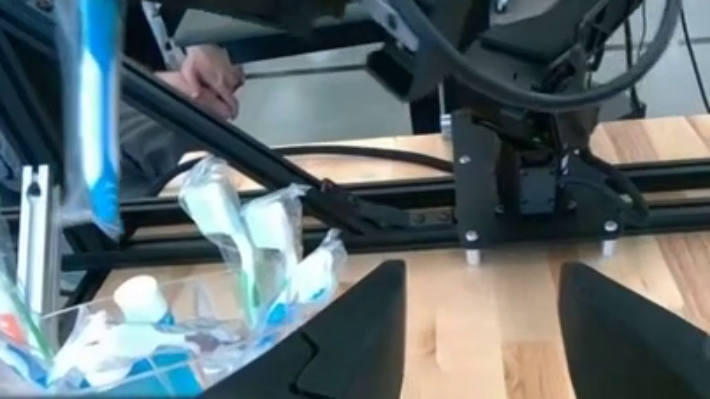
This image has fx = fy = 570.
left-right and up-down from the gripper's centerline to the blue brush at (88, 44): 13 cm left and 3 cm up
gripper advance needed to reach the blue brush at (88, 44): 11 cm
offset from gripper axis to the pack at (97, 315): 19 cm left and 12 cm down
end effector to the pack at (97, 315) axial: 17 cm
